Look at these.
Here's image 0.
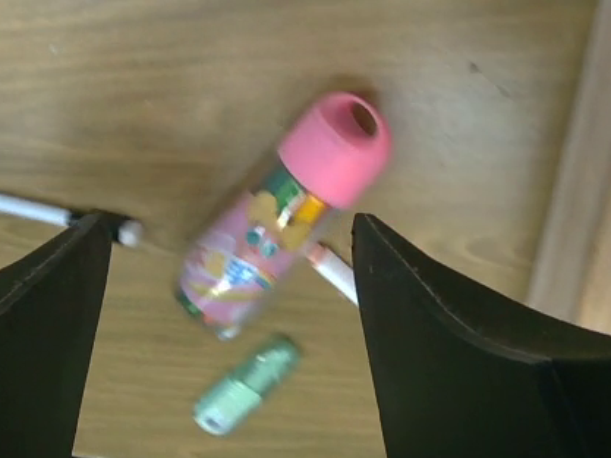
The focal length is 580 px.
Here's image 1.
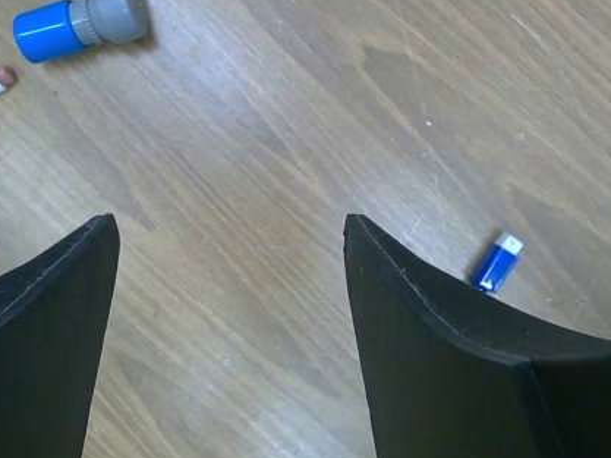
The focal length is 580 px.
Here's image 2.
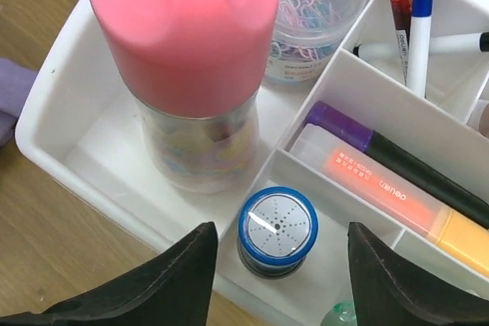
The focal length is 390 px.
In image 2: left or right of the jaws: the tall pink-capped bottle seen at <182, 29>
Easy: left.
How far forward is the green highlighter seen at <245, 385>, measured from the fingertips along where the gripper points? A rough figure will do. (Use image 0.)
Approximately 33 millimeters.
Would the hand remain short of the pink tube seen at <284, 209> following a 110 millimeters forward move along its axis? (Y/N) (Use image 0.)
N
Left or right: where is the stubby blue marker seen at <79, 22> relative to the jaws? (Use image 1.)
It's left for the stubby blue marker seen at <79, 22>.
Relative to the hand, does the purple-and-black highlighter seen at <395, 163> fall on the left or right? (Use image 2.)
Right.
